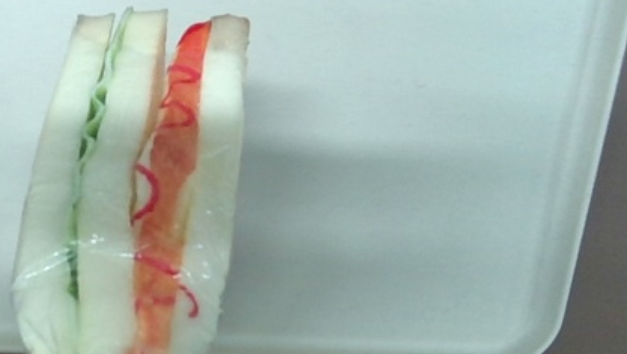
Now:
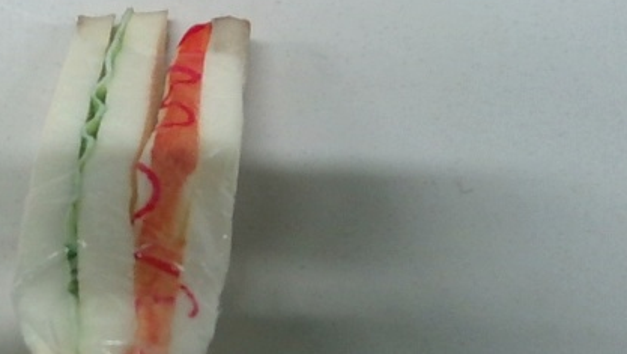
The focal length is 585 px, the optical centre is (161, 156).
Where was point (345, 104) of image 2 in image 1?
[343, 30]
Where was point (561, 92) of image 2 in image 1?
[483, 22]
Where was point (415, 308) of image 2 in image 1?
[386, 163]
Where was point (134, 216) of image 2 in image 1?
moved
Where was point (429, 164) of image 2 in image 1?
[397, 69]
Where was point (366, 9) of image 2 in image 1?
out of view
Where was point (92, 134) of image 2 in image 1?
moved
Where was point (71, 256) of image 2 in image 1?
moved
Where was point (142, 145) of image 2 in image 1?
moved
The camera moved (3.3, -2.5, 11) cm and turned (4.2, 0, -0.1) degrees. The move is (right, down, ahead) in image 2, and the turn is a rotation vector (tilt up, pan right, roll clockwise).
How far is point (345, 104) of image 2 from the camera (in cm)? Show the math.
In image 1: (343, 30)
Lens distortion: small
Without the rotation = (343, 30) rotated by (-4.2, 0, 0.1) degrees = (341, 75)
Disparity in y = 75 − 104 = -29 px
Pixels from centre = 75 − 156 = -81 px
Depth = (focal length × move down − pixels from centre × move ahead) ÷ disparity = (585 × (-2.5) − (-81) × 11) ÷ (-29) = (-1462.5 − (-891)) ÷ (-29) = -571.5 ÷ (-29) = 19.7 cm
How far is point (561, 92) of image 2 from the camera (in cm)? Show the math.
In image 1: (483, 22)
Lens distortion: small
Without the rotation = (483, 22) rotated by (-4.2, 0, 0.1) degrees = (479, 67)
Disparity in x = 479 − 561 = -82 px
Pixels from centre = 479 − 161 = 318 px
Depth = (focal length × move right − pixels from centre × move ahead) ÷ disparity = (585 × 3.3 − 318 × 11) ÷ (-82) = (1930.5 − 3498) ÷ (-82) = -1567.5 ÷ (-82) = 19.1 cm
